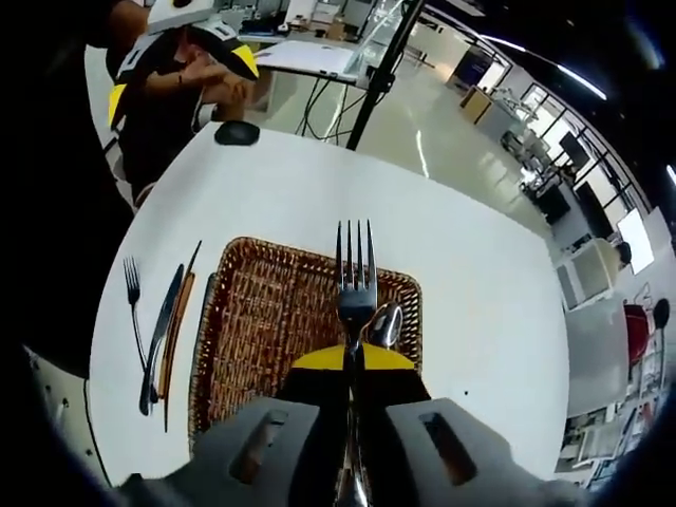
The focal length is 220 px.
deeper of the surface at x=452, y=303 and the surface at x=202, y=308 = The surface at x=452, y=303.
farthest of the surface at x=472, y=319 and the surface at x=496, y=101 = The surface at x=496, y=101.
the surface at x=493, y=233 distance to camera = 51.0 cm.
the surface at x=484, y=268 vs the surface at x=317, y=242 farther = The surface at x=484, y=268.
the surface at x=317, y=242 → the surface at x=452, y=303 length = 25.5 cm.
